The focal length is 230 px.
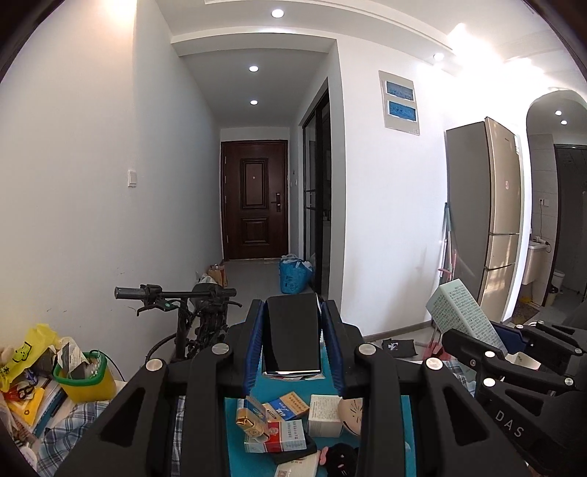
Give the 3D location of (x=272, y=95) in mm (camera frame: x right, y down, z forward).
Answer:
(-269, -1932, 2383)

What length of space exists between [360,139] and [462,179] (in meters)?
0.87

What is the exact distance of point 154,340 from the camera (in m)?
1.15

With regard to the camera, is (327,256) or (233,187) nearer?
(327,256)

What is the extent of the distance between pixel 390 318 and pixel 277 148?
11.110 feet

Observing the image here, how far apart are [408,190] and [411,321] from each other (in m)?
1.12

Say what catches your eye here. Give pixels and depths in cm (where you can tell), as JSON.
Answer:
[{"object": "black phone-like slab", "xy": [292, 336], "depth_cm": 10.4}, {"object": "blue basin", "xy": [235, 415]}, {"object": "yellow-green cup", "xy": [86, 376]}, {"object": "black plush", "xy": [339, 457]}, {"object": "small white box", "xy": [325, 415], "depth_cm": 28.1}]

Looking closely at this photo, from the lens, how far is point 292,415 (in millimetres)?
313

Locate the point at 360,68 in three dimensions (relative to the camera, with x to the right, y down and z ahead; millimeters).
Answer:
(493, -1316, 1210)

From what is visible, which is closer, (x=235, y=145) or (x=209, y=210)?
(x=209, y=210)

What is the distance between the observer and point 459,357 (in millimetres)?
108

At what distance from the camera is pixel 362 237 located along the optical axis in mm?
1486

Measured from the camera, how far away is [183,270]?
1873mm

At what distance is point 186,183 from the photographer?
6.504 feet

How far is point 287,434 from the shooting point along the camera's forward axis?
0.808ft

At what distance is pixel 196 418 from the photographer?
4.4 cm

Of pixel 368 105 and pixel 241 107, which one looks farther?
pixel 241 107

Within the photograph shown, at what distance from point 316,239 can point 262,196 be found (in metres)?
1.83
